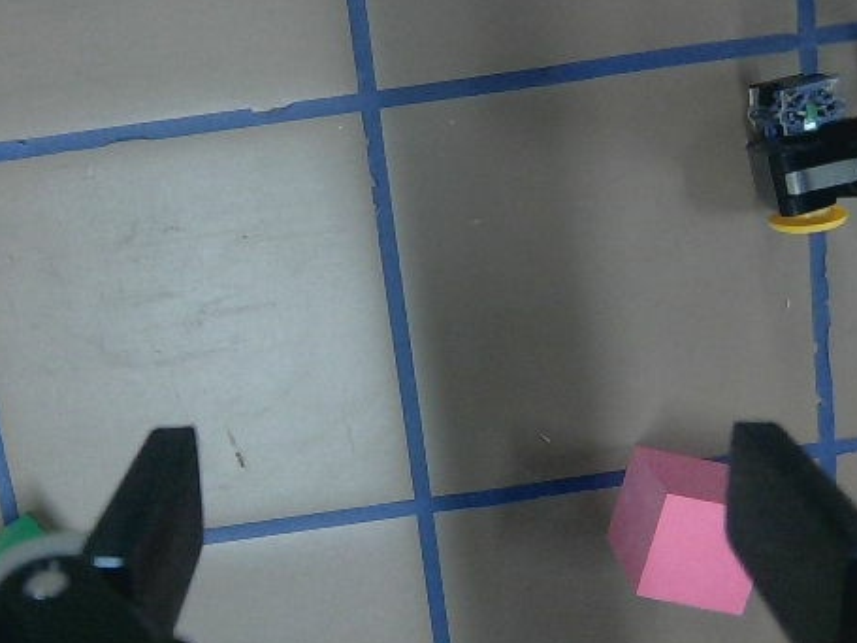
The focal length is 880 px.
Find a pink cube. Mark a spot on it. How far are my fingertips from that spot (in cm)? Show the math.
Where the fingertips would meet: pixel (462, 443), depth: about 15.9 cm
Pink cube: pixel (675, 553), depth: about 46.2 cm
Forward = object depth - fingertip depth = 46.2 - 15.9 = 30.3 cm
Right of the fingertips: about 13.3 cm
Down from the fingertips: about 13.2 cm
Straight-line distance = sqrt(forward^2 + right^2 + down^2) = sqrt(30.3^2 + 13.3^2 + 13.2^2) = 35.6 cm
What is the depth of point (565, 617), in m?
0.53
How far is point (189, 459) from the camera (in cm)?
13.7
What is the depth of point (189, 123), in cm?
47.1
